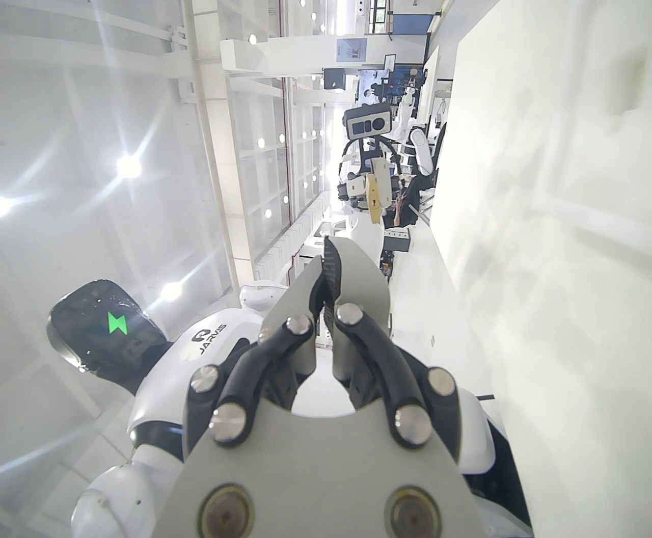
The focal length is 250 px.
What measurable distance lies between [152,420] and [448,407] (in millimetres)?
485

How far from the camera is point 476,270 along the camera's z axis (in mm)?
496

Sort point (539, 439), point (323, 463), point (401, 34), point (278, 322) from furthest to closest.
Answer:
point (401, 34)
point (539, 439)
point (278, 322)
point (323, 463)

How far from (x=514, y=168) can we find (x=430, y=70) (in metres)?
2.327

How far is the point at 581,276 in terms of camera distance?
0.749ft

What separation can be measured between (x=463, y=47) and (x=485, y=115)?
0.335 metres

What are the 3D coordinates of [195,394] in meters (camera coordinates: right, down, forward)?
(-0.038, 0.040, 0.068)

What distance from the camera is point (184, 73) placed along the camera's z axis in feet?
11.606

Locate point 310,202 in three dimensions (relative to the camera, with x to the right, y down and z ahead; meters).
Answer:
(-0.443, -1.577, 7.021)

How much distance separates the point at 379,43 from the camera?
430.9 cm

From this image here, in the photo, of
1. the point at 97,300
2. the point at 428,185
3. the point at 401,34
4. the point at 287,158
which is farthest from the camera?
the point at 287,158

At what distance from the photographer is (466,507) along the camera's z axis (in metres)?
0.045

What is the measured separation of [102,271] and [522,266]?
4206 millimetres

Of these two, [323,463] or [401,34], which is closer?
[323,463]

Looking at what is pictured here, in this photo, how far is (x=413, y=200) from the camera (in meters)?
2.860

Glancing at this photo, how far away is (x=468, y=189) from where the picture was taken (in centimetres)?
56.9

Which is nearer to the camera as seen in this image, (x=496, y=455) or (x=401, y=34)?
(x=496, y=455)

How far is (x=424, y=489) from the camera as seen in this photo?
0.048 meters

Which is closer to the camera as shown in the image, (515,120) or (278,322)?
(278,322)

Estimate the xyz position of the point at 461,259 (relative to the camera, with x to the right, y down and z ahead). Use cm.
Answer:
(32.5, 0.4, 58.1)

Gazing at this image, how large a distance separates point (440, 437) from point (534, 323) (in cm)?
33.4

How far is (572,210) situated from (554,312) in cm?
12.5

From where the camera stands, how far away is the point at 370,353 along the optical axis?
75 mm
